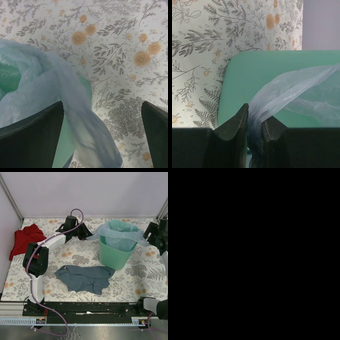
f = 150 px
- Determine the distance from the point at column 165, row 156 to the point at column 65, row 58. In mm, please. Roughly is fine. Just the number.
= 383
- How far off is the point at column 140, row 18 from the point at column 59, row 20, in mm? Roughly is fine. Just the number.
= 224
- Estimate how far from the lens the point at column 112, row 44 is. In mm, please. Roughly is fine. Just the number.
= 398
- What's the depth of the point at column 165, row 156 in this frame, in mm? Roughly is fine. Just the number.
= 87
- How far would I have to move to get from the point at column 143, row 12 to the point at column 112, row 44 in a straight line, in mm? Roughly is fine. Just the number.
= 115
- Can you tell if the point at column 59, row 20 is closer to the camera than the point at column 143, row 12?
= no
